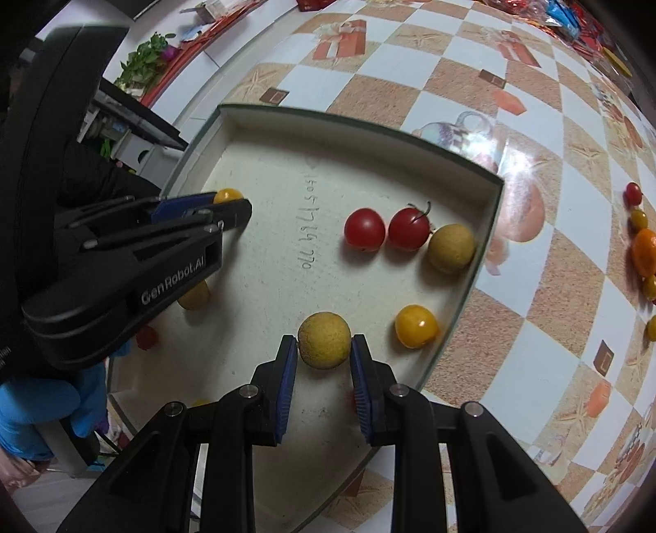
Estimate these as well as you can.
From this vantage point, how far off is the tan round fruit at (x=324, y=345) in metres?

0.104

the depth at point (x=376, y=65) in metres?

0.160

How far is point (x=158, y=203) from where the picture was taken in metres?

0.126

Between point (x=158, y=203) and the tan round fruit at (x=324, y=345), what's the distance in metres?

0.127

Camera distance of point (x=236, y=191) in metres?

0.157

